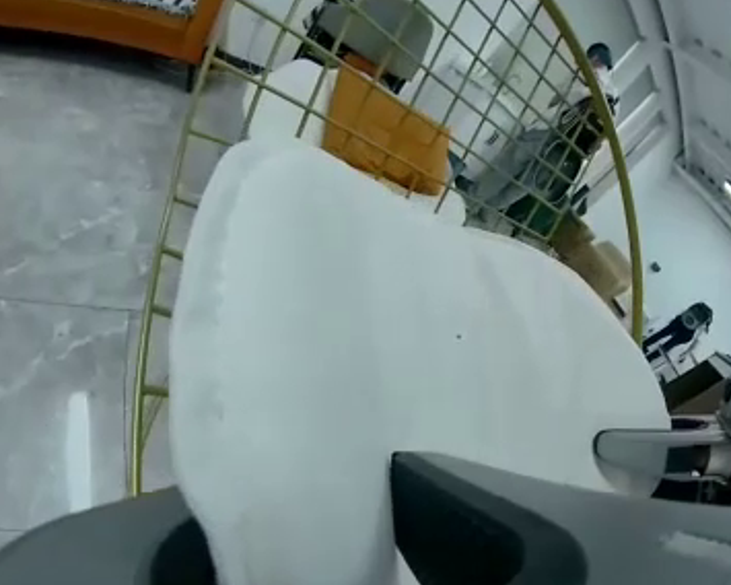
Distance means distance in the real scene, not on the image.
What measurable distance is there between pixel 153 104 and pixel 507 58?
249.1cm

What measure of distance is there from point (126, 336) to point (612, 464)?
740mm

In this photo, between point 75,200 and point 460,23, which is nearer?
point 75,200

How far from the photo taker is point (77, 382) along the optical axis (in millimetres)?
411

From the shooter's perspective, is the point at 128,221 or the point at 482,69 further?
the point at 482,69

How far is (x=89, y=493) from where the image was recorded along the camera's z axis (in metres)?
0.331

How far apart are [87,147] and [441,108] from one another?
7.103ft

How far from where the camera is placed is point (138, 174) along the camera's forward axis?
75.8cm

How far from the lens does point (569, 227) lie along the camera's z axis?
340.6 cm

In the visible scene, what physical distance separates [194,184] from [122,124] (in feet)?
1.258

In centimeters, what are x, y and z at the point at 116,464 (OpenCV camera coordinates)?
(-40.3, 27.7, 38.0)

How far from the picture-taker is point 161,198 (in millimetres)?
757

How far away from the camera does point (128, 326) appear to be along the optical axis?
529 mm

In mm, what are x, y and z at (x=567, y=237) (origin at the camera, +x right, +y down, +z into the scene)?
(2465, -681, 3443)

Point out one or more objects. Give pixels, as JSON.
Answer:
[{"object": "cushion", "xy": [392, 342]}]

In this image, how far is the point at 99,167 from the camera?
68.5cm

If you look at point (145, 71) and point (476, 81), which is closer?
point (145, 71)

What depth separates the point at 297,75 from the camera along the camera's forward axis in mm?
974
